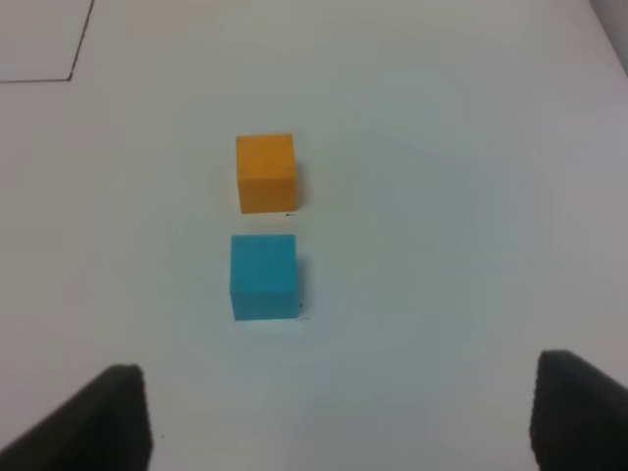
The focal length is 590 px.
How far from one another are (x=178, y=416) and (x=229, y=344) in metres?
0.052

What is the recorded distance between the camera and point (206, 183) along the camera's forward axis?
457mm

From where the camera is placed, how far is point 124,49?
563 millimetres

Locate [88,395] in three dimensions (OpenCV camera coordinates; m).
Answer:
(-0.038, 0.027, 0.101)

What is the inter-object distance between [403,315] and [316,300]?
58 millimetres

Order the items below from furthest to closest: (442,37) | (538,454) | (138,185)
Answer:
(442,37)
(138,185)
(538,454)

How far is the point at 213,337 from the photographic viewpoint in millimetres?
376

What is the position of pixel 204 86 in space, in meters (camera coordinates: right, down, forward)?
(-0.096, -0.136, 0.530)

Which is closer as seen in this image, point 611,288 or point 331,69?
point 611,288

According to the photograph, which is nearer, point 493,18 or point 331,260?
point 331,260

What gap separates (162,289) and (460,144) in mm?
262

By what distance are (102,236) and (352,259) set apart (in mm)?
180

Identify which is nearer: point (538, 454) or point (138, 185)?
point (538, 454)

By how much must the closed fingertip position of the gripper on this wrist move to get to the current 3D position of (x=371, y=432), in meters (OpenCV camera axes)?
(0.029, 0.079, 0.219)

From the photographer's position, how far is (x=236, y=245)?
0.369 meters

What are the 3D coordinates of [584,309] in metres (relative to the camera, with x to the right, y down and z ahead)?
(0.177, 0.046, 0.388)

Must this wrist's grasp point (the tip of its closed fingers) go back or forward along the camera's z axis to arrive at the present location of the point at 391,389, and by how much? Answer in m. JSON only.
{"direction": "forward", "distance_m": 0.235}

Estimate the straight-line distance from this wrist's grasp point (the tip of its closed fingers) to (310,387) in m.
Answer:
0.243

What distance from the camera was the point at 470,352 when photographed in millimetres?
369

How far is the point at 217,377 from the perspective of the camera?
36.0 cm

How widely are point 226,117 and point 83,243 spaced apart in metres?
0.162

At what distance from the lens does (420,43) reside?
56.9 centimetres

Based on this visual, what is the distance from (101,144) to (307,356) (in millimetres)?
254

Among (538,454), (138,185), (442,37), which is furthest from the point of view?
(442,37)

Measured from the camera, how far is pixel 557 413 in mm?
108

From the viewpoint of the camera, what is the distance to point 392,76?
1.766ft

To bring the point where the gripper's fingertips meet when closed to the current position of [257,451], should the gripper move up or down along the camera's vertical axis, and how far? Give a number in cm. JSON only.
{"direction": "down", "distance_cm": 8.8}
